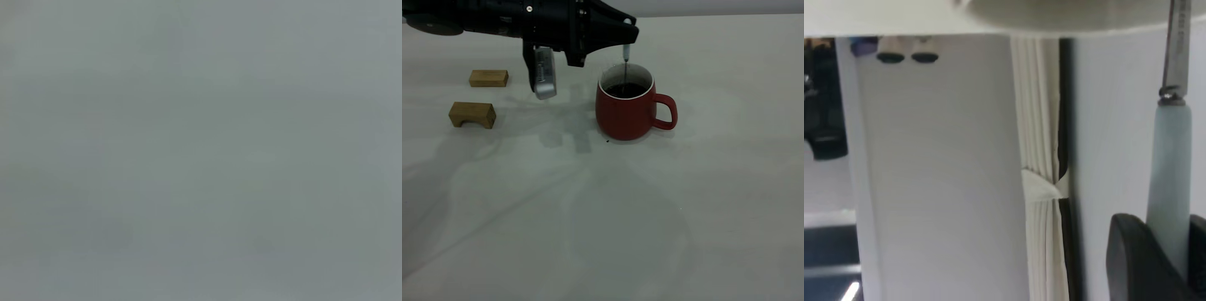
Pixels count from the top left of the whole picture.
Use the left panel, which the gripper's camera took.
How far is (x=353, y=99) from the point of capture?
57.0cm

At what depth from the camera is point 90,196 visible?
1.738 ft

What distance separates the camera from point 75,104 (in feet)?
1.839

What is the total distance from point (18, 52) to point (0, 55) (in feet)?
0.038

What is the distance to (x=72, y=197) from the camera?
1.735ft

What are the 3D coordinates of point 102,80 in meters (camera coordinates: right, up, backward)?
(-0.062, 0.044, -0.570)

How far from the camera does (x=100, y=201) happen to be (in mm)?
528

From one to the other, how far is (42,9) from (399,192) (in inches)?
10.10

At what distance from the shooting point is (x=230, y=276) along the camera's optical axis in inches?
20.01

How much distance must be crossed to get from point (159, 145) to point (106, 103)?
0.044 metres

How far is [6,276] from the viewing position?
503 mm

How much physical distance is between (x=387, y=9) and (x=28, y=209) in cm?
26.9

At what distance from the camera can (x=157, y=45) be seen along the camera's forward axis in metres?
0.585

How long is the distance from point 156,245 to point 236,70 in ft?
0.429

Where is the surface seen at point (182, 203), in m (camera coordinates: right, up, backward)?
(-0.010, -0.031, -0.529)

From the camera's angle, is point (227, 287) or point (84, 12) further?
point (84, 12)

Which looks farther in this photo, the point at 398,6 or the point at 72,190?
the point at 398,6

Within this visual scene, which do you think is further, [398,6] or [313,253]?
[398,6]

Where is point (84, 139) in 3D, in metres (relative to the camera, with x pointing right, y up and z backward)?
(-0.071, 0.007, -0.549)

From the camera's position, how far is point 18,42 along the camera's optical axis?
1.912ft

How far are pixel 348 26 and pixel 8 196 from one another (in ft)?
0.804
